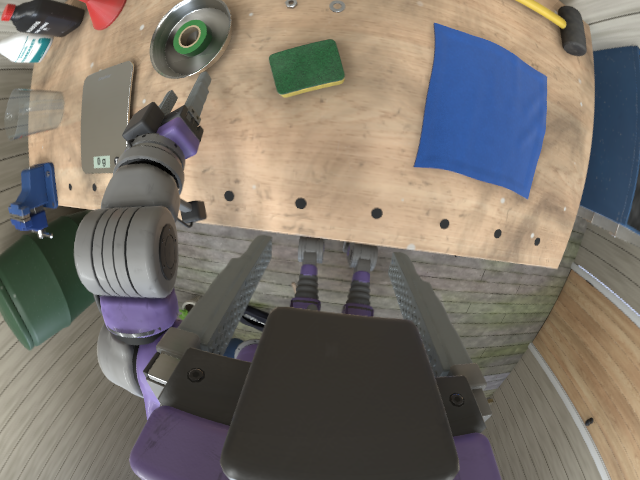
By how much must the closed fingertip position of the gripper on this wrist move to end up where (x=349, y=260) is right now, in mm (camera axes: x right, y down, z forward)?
(106, 69, 795)

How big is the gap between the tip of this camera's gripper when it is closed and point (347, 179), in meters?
0.228

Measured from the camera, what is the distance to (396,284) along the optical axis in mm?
145

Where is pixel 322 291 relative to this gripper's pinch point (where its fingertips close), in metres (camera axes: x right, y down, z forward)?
(0.007, 0.299, 1.320)

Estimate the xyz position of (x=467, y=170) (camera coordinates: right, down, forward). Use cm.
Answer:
(23.5, -11.1, 34.3)

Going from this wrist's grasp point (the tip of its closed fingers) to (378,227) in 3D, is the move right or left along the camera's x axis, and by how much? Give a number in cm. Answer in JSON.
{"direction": "right", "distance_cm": 8.6}

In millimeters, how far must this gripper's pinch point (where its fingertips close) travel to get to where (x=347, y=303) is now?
692

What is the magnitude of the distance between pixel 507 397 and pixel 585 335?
1103 millimetres

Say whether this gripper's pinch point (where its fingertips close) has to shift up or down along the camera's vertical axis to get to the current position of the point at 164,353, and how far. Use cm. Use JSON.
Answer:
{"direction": "down", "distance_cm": 2.5}

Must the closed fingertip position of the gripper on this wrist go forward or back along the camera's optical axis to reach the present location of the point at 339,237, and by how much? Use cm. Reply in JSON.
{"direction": "forward", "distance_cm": 23.8}

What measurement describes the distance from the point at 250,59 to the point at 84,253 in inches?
13.58

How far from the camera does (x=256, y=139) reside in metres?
0.354

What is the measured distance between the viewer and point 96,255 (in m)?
0.118

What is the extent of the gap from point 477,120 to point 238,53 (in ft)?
1.272

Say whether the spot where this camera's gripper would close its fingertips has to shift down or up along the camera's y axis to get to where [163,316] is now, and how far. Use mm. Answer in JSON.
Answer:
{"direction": "down", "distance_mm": 46}

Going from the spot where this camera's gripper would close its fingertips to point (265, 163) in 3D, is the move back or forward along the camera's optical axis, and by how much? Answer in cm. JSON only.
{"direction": "forward", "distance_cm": 19.9}

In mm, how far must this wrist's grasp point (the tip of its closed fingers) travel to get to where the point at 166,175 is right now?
144

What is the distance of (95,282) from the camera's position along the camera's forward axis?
12.2 centimetres

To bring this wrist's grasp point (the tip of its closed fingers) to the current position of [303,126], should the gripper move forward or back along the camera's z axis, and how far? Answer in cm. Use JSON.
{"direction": "forward", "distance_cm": 17.5}

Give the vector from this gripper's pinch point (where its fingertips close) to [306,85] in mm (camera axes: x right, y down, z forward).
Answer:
(-26, -216, 124)
